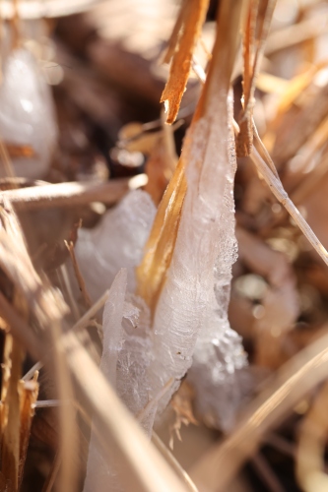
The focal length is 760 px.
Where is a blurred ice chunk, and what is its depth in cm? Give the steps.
Position in the image: (115, 243)
Endpoints: (88, 290), (147, 193)
Size in pixels = √((147 − 88)² + (290 − 193)²) = 114 px
Actual size ≈ 2.0 cm
Distance from the camera = focal length × actual size ÷ size in pixels = 760 × 2.0 ÷ 114 = 13.3 cm
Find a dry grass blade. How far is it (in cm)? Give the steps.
Position in the image: (27, 419)
Endpoints: (19, 486), (36, 373)
Size in pixels = √((36 − 19)² + (486 − 373)²) = 114 px
Actual size ≈ 1.6 cm
Distance from the camera = focal length × actual size ÷ size in pixels = 760 × 1.6 ÷ 114 = 10.7 cm
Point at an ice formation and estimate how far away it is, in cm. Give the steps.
Position in the image: (179, 293)
Endpoints: (120, 488), (224, 92)
Size in pixels = √((224 − 120)² + (488 − 92)²) = 409 px
Actual size ≈ 6.1 cm
Distance from the camera = focal length × actual size ÷ size in pixels = 760 × 6.1 ÷ 409 = 11.3 cm
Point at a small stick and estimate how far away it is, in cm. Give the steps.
Position in the image: (75, 329)
Endpoints: (24, 380), (107, 290)
Size in pixels = √((107 − 24)² + (380 − 290)²) = 122 px
Actual size ≈ 1.8 cm
Distance from the camera = focal length × actual size ÷ size in pixels = 760 × 1.8 ÷ 122 = 11.2 cm
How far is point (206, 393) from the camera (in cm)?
14.2
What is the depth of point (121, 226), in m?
0.136
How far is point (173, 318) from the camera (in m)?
0.114
